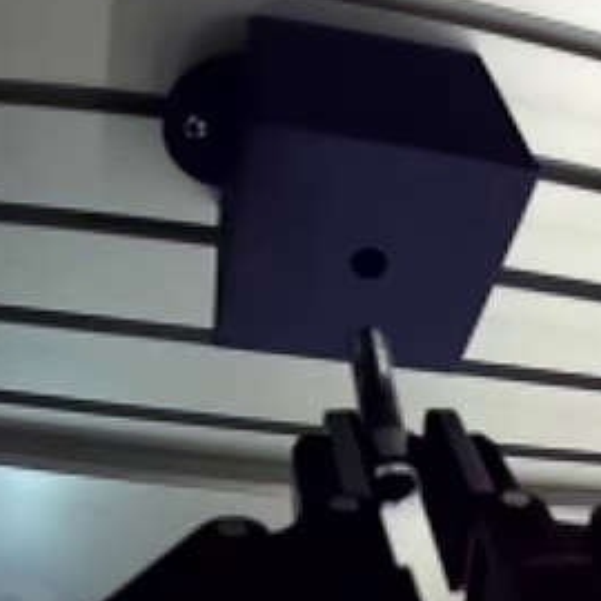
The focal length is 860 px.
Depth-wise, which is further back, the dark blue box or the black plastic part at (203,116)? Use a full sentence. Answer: Looking at the dark blue box and the black plastic part at (203,116), the one further back is the black plastic part.
